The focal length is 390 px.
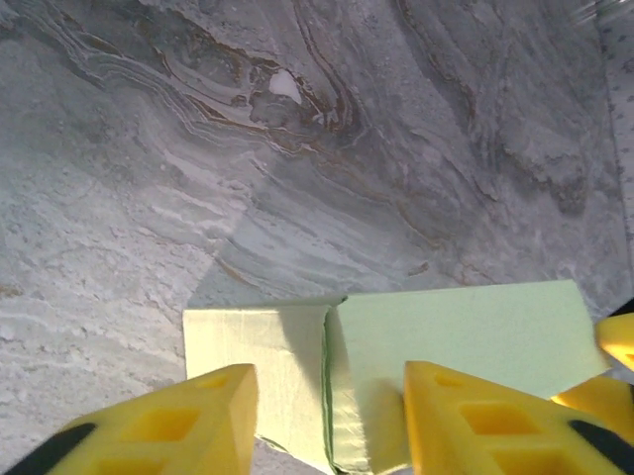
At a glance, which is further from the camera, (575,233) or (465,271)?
(575,233)

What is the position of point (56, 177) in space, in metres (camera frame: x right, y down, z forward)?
(-0.103, -0.023, 0.149)

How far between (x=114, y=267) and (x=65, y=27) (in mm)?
101

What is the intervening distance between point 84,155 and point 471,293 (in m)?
0.157

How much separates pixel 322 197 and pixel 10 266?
0.485ft

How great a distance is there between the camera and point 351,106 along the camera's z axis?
25.4 cm

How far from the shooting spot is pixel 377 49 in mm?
279

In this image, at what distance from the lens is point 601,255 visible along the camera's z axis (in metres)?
0.490

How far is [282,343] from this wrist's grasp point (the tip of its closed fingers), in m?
0.022

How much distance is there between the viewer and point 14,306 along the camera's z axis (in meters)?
0.136

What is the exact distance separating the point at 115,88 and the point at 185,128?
0.033 metres

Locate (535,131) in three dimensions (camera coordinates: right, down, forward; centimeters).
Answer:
(23.5, -11.8, 42.3)

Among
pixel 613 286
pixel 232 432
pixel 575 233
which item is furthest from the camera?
pixel 613 286

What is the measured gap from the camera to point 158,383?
16.0 centimetres

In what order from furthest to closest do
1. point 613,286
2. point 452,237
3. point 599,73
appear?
point 599,73 → point 613,286 → point 452,237

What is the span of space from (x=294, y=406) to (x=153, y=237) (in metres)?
0.101

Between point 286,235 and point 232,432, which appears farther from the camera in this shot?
point 286,235

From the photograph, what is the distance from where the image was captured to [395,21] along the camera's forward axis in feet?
0.976

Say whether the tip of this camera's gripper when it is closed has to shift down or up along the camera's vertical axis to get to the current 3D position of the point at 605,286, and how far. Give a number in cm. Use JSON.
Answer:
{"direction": "down", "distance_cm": 2.6}

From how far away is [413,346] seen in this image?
0.342ft

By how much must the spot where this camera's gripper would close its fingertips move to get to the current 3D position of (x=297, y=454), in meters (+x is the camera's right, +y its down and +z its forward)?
(-0.008, 0.026, 0.015)

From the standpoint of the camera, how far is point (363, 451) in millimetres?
87

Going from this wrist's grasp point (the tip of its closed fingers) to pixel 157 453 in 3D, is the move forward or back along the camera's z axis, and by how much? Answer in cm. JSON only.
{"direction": "back", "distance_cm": 3.5}

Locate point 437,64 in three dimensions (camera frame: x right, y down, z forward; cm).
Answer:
(9.7, -14.5, 32.4)

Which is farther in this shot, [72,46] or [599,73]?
[599,73]

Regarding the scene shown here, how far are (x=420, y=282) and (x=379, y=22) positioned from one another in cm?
19.3

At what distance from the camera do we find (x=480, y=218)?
1.081 ft
